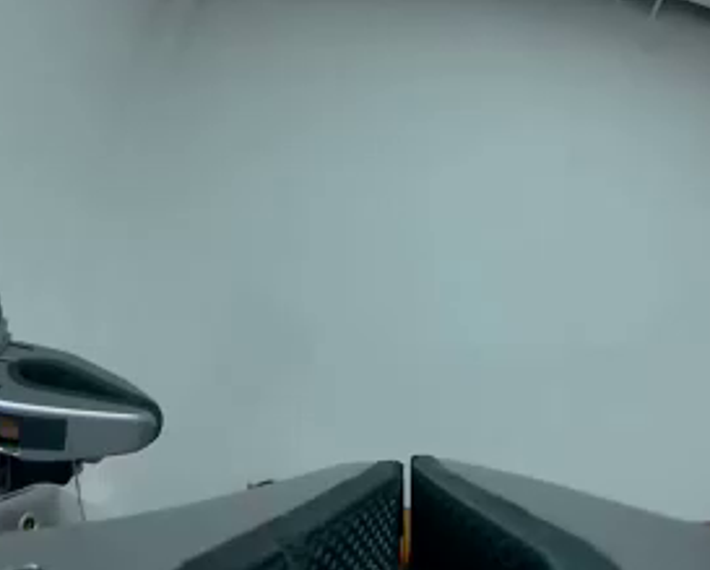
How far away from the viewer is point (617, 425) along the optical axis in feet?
3.81

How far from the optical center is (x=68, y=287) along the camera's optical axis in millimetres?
1541

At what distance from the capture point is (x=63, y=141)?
137.9 cm

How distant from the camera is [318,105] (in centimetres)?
148.9

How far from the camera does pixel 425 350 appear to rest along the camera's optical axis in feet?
4.29

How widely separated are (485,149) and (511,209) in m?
0.25

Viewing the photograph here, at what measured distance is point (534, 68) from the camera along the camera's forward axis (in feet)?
4.46

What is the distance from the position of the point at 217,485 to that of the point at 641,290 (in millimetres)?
1707

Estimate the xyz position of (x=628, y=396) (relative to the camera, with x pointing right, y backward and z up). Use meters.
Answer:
(0.944, -1.167, -0.408)

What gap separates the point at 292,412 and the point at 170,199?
3.217ft

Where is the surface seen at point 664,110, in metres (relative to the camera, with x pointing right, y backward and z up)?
(1.268, -1.242, 0.716)

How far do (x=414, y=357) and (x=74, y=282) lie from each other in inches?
58.05

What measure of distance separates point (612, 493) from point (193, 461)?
1.52m

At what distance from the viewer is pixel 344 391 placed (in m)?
1.34

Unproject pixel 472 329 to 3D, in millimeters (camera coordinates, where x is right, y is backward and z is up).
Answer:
(394, -1291, -153)

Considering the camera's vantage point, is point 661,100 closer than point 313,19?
Yes

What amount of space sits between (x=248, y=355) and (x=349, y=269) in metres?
0.48

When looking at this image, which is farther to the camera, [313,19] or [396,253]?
[313,19]

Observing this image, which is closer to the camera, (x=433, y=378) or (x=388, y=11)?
(x=433, y=378)

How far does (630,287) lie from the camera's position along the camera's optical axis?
1207 mm

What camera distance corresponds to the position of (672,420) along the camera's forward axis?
3.677ft
